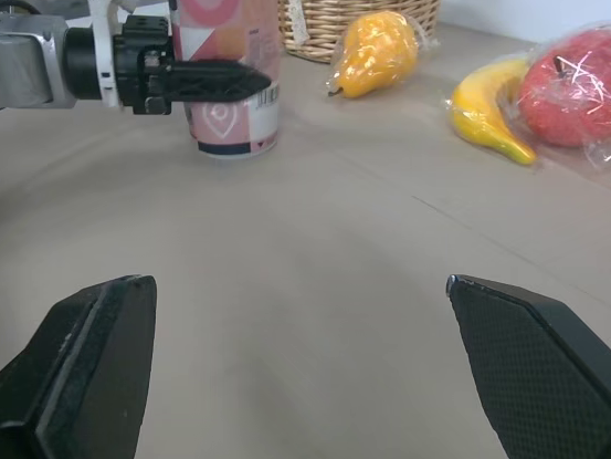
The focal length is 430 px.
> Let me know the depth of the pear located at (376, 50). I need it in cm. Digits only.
37.2
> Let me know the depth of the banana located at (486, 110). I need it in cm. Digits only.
32.9
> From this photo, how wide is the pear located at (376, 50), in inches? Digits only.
2.7
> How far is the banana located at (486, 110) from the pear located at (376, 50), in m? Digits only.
0.107
